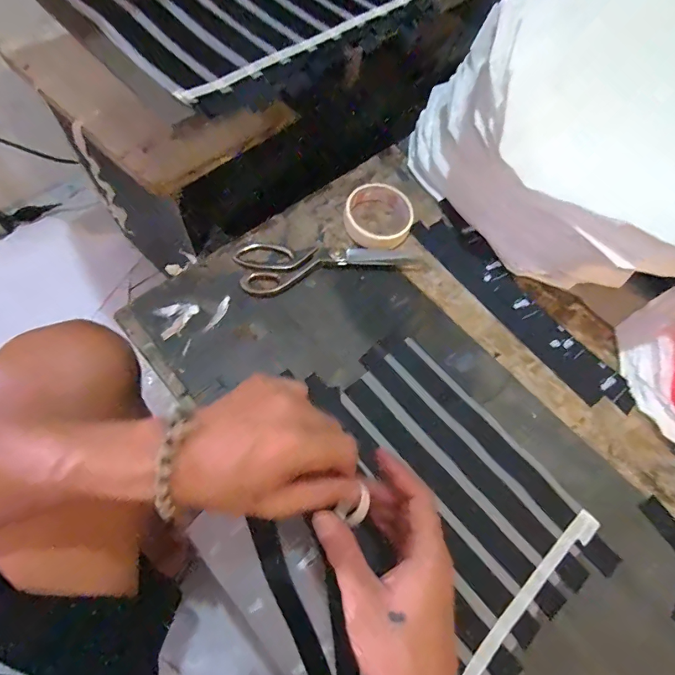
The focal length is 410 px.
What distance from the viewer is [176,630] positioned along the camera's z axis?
0.633 metres

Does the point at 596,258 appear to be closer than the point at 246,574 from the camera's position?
Yes

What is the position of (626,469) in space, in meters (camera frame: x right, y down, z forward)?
(0.311, 0.142, 0.440)

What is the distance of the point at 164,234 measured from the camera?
693mm

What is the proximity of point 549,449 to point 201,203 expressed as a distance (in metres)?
0.535

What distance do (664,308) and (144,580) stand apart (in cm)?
67.7

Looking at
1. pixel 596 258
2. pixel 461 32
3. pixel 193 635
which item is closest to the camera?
pixel 596 258

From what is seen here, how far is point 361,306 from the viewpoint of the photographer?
1.622 ft

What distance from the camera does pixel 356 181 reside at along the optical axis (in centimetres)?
56.9

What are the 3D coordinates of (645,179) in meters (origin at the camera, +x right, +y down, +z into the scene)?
(0.364, -0.187, 0.484)

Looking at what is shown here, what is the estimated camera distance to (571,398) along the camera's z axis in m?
0.475

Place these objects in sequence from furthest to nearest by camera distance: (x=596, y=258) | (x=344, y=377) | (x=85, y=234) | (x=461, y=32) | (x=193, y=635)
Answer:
(x=85, y=234), (x=193, y=635), (x=461, y=32), (x=596, y=258), (x=344, y=377)

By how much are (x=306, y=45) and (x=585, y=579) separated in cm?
58.7

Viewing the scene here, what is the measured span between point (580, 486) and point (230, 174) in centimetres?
56.9

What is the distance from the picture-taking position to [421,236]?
1.807ft

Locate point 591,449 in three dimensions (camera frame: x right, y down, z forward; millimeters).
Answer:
(279, 123, 449)

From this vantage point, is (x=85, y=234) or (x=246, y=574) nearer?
(x=246, y=574)

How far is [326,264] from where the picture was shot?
50.6cm

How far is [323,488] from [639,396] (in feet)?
1.347

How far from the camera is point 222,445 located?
0.251 metres

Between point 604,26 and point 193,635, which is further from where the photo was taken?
point 193,635

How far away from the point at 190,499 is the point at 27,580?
225 millimetres

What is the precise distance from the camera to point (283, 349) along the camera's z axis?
45.7 cm
